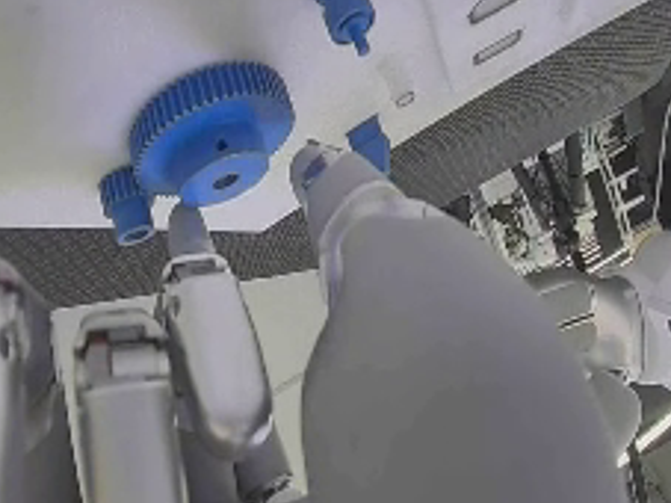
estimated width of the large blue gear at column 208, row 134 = 5.5 centimetres
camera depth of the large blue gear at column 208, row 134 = 12.4 centimetres
